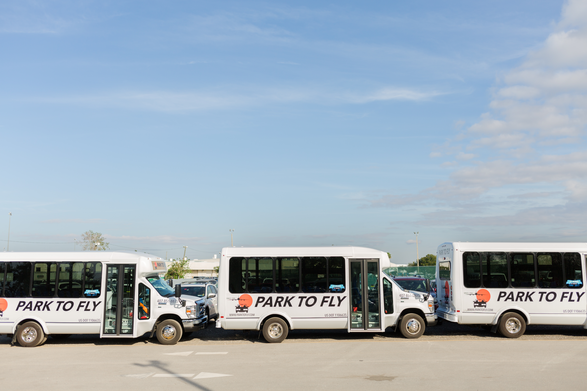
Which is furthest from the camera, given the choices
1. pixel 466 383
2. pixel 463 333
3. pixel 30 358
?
pixel 463 333

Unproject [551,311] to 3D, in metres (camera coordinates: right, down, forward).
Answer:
(7.19, 3.23, 13.23)

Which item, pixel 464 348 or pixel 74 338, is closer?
pixel 464 348

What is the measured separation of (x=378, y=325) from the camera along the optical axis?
42.8ft

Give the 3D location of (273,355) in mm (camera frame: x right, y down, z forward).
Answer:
(-486, 3820, 11328)

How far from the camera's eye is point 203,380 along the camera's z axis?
8.89 meters

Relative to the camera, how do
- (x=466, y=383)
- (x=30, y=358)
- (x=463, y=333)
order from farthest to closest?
(x=463, y=333) → (x=30, y=358) → (x=466, y=383)

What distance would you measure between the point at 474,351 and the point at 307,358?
159 inches

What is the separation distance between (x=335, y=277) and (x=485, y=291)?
428cm

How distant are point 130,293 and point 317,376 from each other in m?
6.38

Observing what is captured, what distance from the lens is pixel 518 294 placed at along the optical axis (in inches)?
526

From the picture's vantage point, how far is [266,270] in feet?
43.7

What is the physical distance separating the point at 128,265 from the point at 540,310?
11.5 m

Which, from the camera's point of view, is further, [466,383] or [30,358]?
[30,358]

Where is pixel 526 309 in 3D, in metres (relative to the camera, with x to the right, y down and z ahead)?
(6.52, 3.20, 13.30)

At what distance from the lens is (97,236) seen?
178 feet

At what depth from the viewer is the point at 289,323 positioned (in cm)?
1315

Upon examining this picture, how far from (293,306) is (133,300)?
14.4 feet

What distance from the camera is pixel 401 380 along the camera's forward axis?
862 centimetres

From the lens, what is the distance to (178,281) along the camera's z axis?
41.1 metres

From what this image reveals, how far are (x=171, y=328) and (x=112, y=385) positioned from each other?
4.44 metres

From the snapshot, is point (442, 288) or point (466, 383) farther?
point (442, 288)

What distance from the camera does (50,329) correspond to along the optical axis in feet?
42.5
